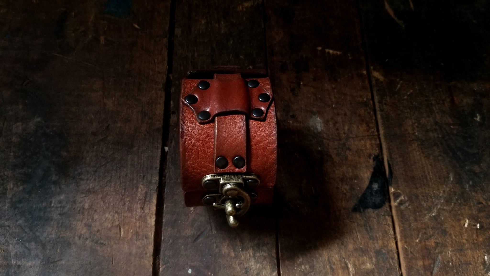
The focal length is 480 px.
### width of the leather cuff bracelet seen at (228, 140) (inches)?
Around 1.7 in.

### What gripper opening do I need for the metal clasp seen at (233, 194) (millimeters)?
Around 24 mm.

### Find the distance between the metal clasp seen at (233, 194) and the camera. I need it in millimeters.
Around 222 mm.

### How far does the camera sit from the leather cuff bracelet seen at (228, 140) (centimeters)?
Around 21.8 cm.

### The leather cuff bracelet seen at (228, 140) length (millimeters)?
Around 73 mm.

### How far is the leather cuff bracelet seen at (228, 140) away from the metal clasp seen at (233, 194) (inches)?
Around 1.0 in.

